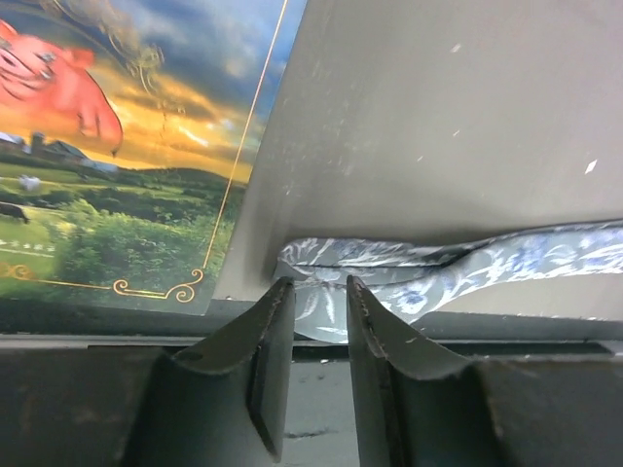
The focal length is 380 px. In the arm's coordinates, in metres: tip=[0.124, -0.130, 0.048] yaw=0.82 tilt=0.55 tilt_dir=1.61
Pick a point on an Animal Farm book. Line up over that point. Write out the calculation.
Animal Farm book: pixel (137, 101)
Spot straight below the gripper: (285, 236)
Gap right in the image: about -0.051 m
Gap up in the image: about 0.068 m
Image right, in the arm's axes = (cos(yaw), sin(yaw)) = (cos(0.82), sin(0.82)) = (0.682, 0.731)
Image up, in the arm's axes = (-sin(yaw), cos(yaw)) = (-0.731, 0.682)
Move = gap right * image right + gap up * image up = -0.051 * (0.682, 0.731) + 0.068 * (-0.731, 0.682) = (-0.084, 0.009) m
New position = tip + move = (0.124, -0.130) + (-0.084, 0.009) = (0.040, -0.121) m
Length of the move = sqrt((-0.084)^2 + 0.009^2) = 0.084 m
Lined up before the move (within 0.02 m)? 0.084 >= 0.02, so no
